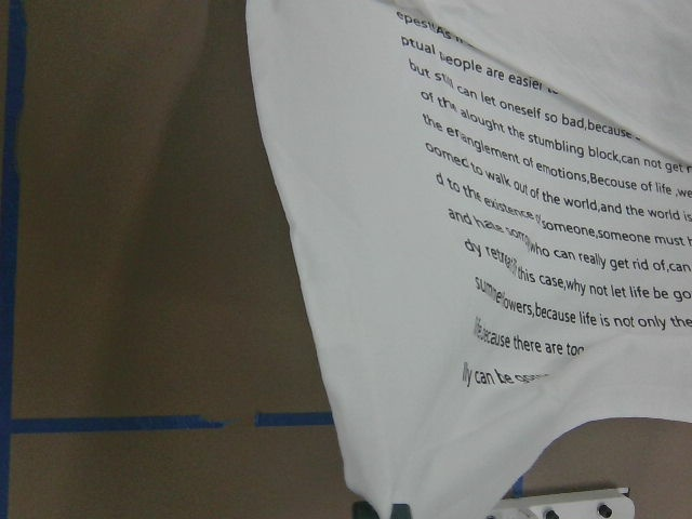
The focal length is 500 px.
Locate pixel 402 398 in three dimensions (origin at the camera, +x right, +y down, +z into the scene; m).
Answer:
(0.023, 0.057, 0.209)

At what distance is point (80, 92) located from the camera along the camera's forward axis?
30.7 cm

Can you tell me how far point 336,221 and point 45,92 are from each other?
201mm

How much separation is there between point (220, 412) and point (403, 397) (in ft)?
0.62

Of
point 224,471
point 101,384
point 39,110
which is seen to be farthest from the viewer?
point 224,471

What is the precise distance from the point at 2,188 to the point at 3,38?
0.09m

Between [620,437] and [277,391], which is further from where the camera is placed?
[620,437]

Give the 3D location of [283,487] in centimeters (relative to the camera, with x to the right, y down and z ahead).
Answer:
(-4.6, 16.6, 37.1)

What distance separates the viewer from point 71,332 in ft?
1.05

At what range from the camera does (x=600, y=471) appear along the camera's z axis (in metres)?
0.42

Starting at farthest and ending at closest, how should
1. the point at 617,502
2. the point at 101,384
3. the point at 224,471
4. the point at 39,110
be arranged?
the point at 617,502, the point at 224,471, the point at 101,384, the point at 39,110

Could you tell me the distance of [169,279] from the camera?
333 mm

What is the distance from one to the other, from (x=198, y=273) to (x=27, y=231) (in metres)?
0.10

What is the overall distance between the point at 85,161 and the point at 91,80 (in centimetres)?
4.9

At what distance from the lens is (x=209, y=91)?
0.33 metres

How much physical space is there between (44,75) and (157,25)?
0.241ft

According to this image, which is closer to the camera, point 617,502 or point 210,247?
point 210,247

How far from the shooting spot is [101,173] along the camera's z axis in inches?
12.41

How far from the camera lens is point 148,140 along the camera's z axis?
32.1cm

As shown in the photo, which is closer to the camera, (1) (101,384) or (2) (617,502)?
(1) (101,384)

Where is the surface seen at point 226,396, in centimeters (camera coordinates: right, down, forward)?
(-8.4, 9.4, 35.3)

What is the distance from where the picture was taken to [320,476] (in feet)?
1.24

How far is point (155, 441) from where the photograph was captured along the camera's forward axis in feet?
1.12
